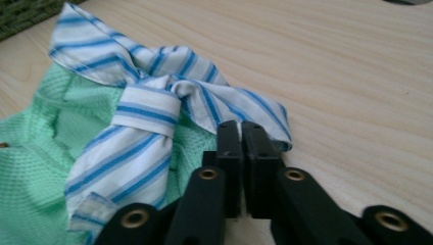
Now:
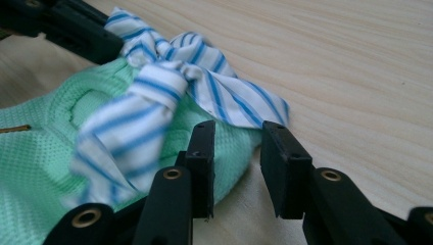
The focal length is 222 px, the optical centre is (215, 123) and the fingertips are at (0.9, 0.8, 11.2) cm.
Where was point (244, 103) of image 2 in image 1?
[242, 114]
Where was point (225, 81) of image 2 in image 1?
[219, 91]
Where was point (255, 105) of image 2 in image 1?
[254, 115]
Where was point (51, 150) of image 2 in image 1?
[30, 169]
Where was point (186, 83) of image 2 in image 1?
[179, 102]
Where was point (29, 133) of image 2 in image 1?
[5, 150]
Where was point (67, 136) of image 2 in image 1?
[50, 153]
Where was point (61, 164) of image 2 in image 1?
[42, 185]
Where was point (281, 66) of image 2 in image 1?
[280, 75]
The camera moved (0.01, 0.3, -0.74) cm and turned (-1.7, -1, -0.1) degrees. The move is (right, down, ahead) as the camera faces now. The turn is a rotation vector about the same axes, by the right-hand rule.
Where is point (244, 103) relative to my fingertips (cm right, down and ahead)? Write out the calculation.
Same point in image 1: (242, 114)
Lens distortion: small
Corrected for the turn = (242, 114) rotated by (1.7, 1, 0.1) degrees = (246, 107)
Shift in y = 107 - 103 = 4 px, too small to triangulate
Depth: about 11.3 cm
Right of the camera = (x - centre x) * depth / focal length = (244 - 215) * 11.3 / 222 = 1.5 cm
Down from the camera = (y - centre y) * depth / focal length = (103 - 123) * 11.3 / 222 = -1.0 cm
Offset = (right, down, depth) - fingertips = (1.5, -1.0, 11.3) - (0.9, 0.8, 11.2) = (0.6, -1.8, 0.1) cm
If I closed now, would that point be between the fingertips? maybe
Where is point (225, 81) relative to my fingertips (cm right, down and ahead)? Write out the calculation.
Same point in image 1: (219, 91)
Lens distortion: small
Corrected for the turn = (219, 91) rotated by (1.7, 1, 0.1) degrees = (223, 84)
Shift in y = 84 - 81 = 3 px, too small to triangulate
Depth: about 11.9 cm
Right of the camera = (x - centre x) * depth / focal length = (225 - 215) * 11.9 / 222 = 0.5 cm
Down from the camera = (y - centre y) * depth / focal length = (81 - 123) * 11.9 / 222 = -2.3 cm
Offset = (right, down, depth) - fingertips = (0.5, -2.3, 11.9) - (0.9, 0.8, 11.2) = (-0.4, -3.1, 0.7) cm
If I closed now, would that point be between the fingertips? no
